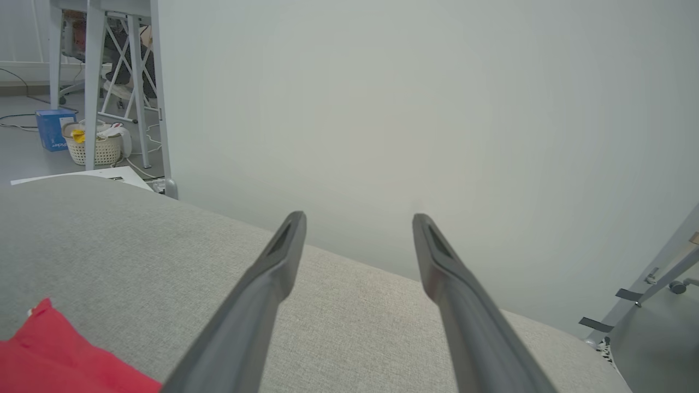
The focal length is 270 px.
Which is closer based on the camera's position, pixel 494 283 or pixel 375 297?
pixel 375 297

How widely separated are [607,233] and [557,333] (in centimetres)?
19.8

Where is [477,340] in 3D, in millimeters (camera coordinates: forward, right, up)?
(60, 29, -33)

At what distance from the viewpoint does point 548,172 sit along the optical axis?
0.432 meters

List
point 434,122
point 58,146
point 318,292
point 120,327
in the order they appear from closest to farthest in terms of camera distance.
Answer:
point 120,327 → point 318,292 → point 434,122 → point 58,146

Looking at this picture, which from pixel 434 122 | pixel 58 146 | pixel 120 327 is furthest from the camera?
pixel 58 146

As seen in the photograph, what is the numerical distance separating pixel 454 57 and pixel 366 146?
20.0 cm

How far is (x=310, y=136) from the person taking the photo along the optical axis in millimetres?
527

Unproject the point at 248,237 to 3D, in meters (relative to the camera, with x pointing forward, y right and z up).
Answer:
(0.426, -0.158, -0.069)

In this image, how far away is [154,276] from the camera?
0.313 meters

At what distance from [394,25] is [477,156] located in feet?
0.828

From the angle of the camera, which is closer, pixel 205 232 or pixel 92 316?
pixel 92 316

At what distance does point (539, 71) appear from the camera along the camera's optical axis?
0.383 m

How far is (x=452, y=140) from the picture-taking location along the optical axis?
0.455 m

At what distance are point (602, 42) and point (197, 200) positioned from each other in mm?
824

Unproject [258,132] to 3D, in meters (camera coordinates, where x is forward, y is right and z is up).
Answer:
(0.557, -0.188, 0.128)

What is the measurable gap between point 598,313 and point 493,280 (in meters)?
0.220

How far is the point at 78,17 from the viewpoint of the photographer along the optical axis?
53.70 inches

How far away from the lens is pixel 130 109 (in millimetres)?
1641

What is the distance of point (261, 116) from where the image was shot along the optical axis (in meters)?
0.542

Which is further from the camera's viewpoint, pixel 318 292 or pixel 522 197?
pixel 522 197

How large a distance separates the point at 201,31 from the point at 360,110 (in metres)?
0.356

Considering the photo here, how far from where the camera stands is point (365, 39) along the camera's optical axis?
44.2cm
